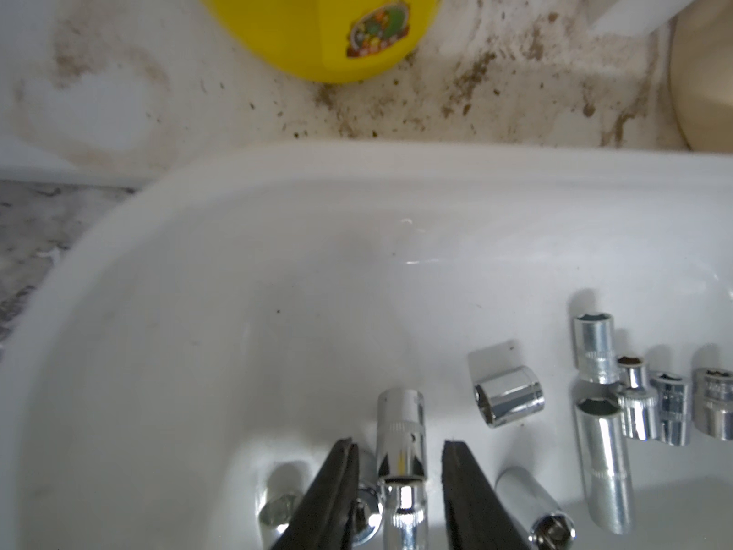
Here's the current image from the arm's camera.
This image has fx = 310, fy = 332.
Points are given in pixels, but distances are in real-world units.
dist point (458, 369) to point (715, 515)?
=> 6.1 in
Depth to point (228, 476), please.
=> 4.5 in
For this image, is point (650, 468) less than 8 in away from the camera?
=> Yes
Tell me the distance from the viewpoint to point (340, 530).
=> 3.1 in
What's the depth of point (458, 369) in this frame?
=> 4.6 in
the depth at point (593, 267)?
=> 4.6 in
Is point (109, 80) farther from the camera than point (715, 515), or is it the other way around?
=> Point (715, 515)
